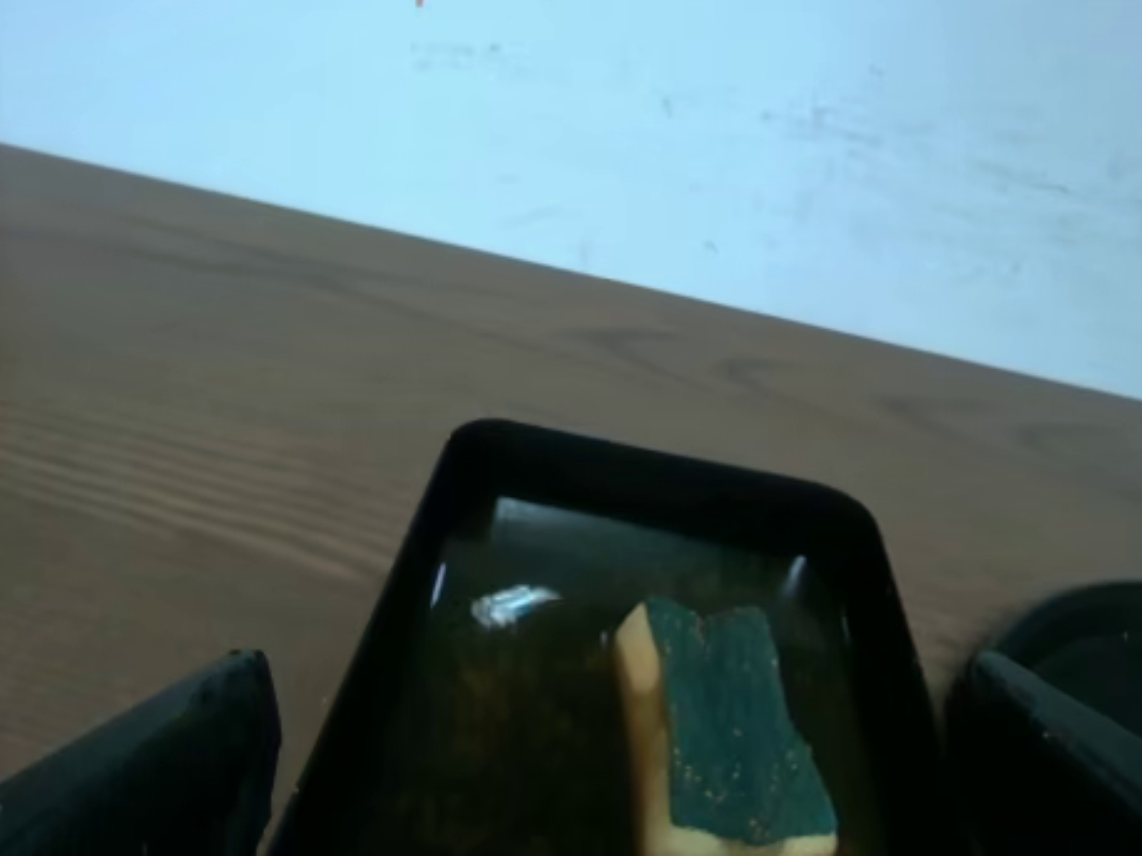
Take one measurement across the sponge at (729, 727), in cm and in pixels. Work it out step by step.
Real size: about 5.1 cm
Opposite edges: (631, 740), (789, 720)
Size in pixels = sqrt((789 - 631)^2 + (740 - 720)^2) = 159 px
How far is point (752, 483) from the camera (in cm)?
35.8
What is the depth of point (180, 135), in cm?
59.6
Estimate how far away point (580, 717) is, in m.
0.279
